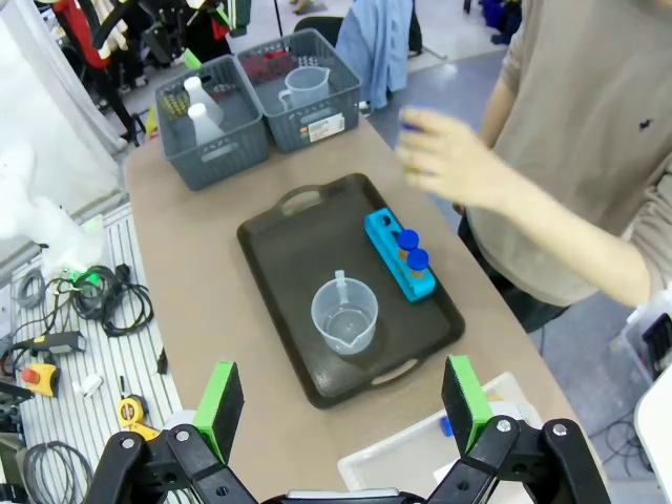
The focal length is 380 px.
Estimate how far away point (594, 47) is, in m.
0.348
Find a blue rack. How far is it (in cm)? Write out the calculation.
Location: (391, 247)
Opposite edges: (373, 212), (425, 295)
Size in pixels = √((425 − 373)² + (295 − 212)²) = 98 px
Real size ≈ 17.6 cm
Distance = focal length × real size / size in pixels = 380 × 17.6 / 98 = 68.2 cm
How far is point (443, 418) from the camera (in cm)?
55.2
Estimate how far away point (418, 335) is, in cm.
63.0
